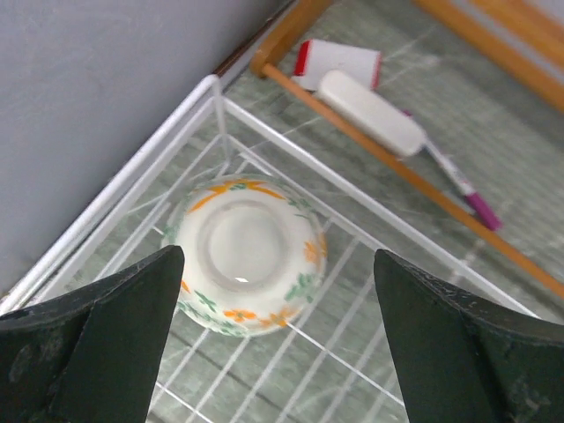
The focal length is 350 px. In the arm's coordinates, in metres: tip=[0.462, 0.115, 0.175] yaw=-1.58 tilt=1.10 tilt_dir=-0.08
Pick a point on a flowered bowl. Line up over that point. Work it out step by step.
Flowered bowl: pixel (249, 235)
Going straight down, the gripper lands at: (270, 267)
Offset right in the picture ≈ -0.013 m
Offset up in the picture ≈ 0.019 m
Picture right, in the arm's axes = (cos(yaw), sin(yaw)) = (cos(-1.58), sin(-1.58)) = (-0.009, -1.000)
Picture up, in the arm's axes = (-sin(yaw), cos(yaw)) = (1.000, -0.009)
Move = offset right × picture right + offset up × picture up = -0.013 × (-0.009, -1.000) + 0.019 × (1.000, -0.009) = (0.019, 0.013) m
Target = tip + move = (0.462, 0.115) + (0.019, 0.013) = (0.481, 0.128) m
Distance to move = √(0.019² + 0.013²) = 0.023 m
Already lined up (within 0.02 m)? 0.023 ≥ 0.02, so no
